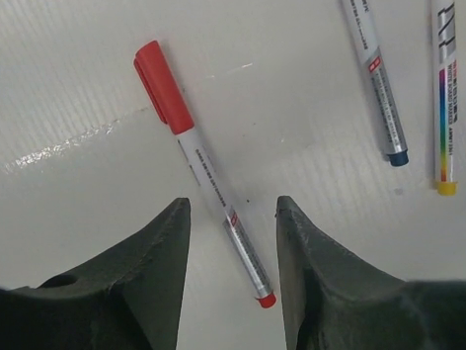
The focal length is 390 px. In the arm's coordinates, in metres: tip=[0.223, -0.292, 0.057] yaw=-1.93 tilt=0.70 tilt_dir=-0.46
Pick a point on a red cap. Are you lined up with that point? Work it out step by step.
Red cap: at (149, 62)
Where the gripper would land, going straight down: (230, 178)
Offset right in the image ≈ -0.035 m
Offset up in the image ≈ 0.055 m
Image right, in the arm's axes = (cos(yaw), sin(yaw)) = (cos(-1.93), sin(-1.93)) = (-0.352, -0.936)
Image up, in the arm's axes = (-sin(yaw), cos(yaw)) = (0.936, -0.352)
Move = offset right × image right + offset up × image up = -0.035 × (-0.352, -0.936) + 0.055 × (0.936, -0.352) = (0.064, 0.013) m
Goal = tip + move = (0.223, -0.292) + (0.064, 0.013) = (0.287, -0.279) m
Distance to move = √(0.064² + 0.013²) = 0.065 m
Lined up (within 0.02 m)? 0.065 ≥ 0.02, so no
